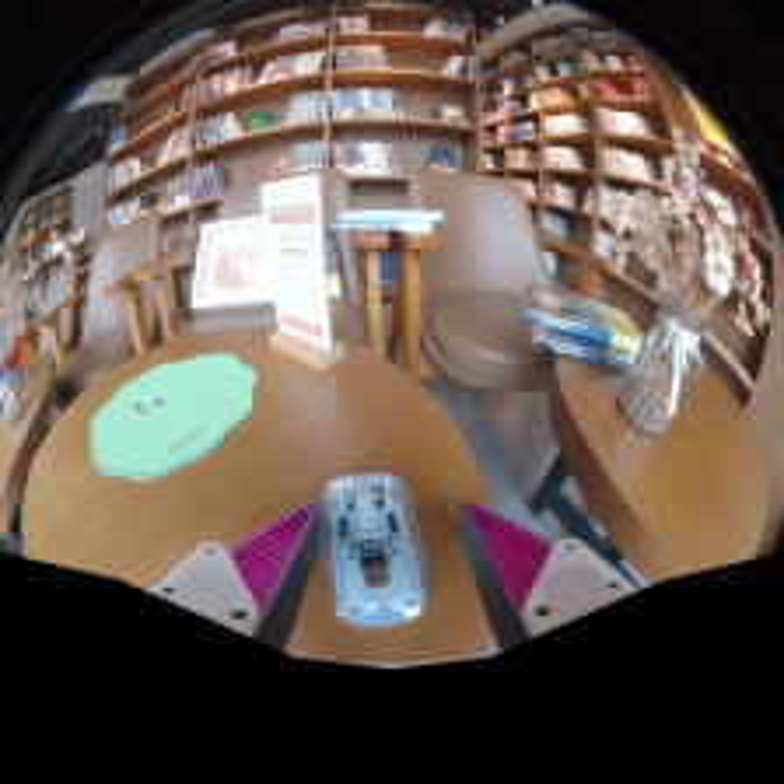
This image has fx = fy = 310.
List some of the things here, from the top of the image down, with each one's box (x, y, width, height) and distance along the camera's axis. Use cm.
book: [430, 147, 28, 25], 146.5 cm
book: [266, 154, 24, 24], 146.5 cm
brown leather chair: [410, 168, 143, 224], 66.4 cm
brown leather chair: [175, 168, 193, 175], 77.3 cm
white menu sign: [262, 175, 70, 175], 27.2 cm
white framed picture: [192, 217, 84, 95], 78.1 cm
book: [525, 284, 119, 73], 40.8 cm
book: [528, 326, 106, 45], 38.9 cm
mint green placemat: [91, 354, 168, 126], 27.0 cm

